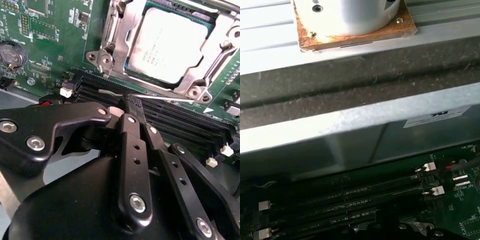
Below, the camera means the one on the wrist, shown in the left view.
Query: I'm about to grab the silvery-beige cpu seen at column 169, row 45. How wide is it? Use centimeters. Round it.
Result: 4 centimeters
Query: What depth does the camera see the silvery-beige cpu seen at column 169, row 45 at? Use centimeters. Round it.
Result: 13 centimeters
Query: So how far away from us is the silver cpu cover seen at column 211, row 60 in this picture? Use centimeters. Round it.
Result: 13 centimeters
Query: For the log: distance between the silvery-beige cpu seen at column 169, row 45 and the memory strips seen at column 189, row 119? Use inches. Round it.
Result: 3 inches
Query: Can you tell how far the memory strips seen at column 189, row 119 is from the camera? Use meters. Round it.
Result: 0.17 meters
